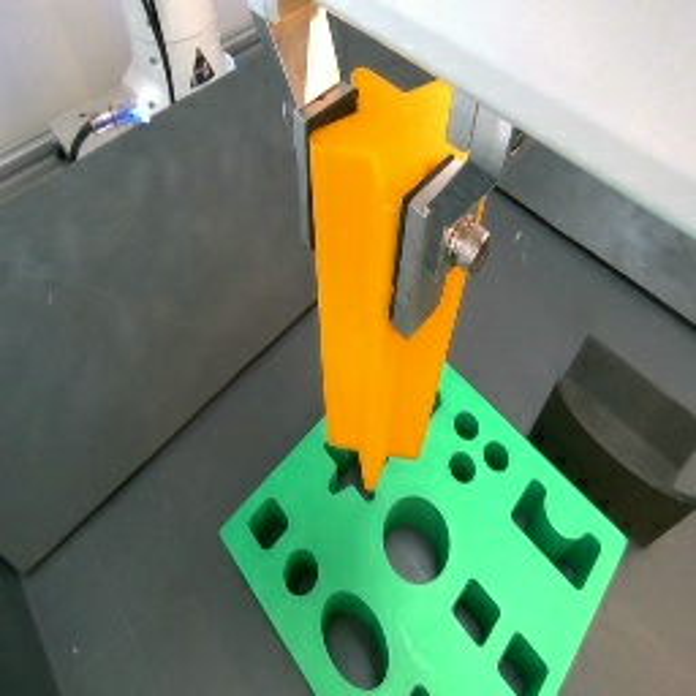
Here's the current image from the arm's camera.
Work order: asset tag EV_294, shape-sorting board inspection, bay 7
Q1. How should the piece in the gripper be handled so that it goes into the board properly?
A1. Turn it until its points line up with the matching star-shaped hole, then lower it gently and straight down.

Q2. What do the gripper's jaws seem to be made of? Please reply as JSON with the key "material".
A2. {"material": "metal"}

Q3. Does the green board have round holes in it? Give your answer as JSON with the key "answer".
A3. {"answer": "yes"}

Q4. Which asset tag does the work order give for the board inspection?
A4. EV_294

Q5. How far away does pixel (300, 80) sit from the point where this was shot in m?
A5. 0.128

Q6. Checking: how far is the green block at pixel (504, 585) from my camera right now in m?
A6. 0.314

